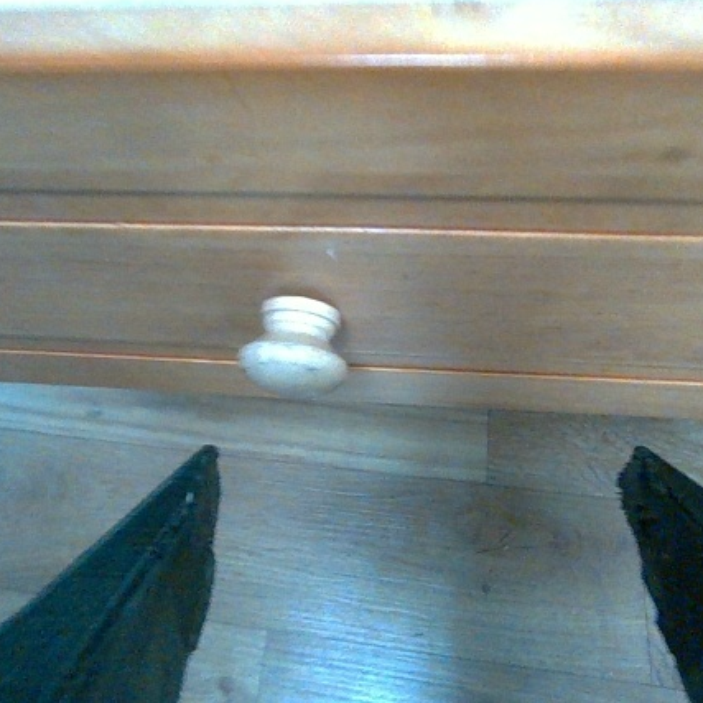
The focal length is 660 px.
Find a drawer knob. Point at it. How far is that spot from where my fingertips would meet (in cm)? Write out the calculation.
Where the fingertips would meet: pixel (409, 463), depth ≈ 10.0 cm
Drawer knob: pixel (293, 361), depth ≈ 14.4 cm
Ahead = object depth - fingertip depth = 14.4 - 10.0 = 4.4 cm
Right of the fingertips ≈ -2.2 cm
Down from the fingertips ≈ -1.3 cm
Straight-line distance = √(ahead² + right² + down²) = √(4.4² + (-2.2)² + (-1.3)²) = 5.1 cm
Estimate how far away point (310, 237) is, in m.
0.128
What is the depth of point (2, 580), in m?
0.440
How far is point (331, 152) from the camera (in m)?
0.107
